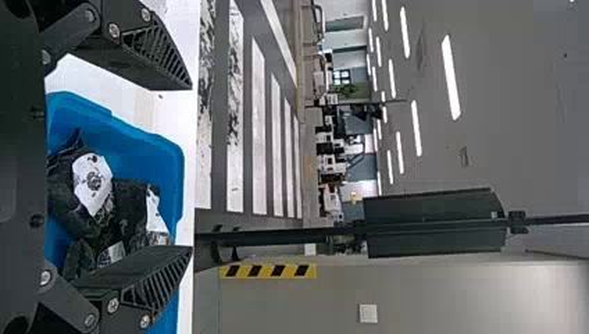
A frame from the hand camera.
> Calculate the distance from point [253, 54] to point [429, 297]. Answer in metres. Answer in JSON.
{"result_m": 3.25}
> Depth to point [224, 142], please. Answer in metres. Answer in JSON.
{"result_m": 2.75}
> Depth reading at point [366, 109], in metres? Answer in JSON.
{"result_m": 7.11}
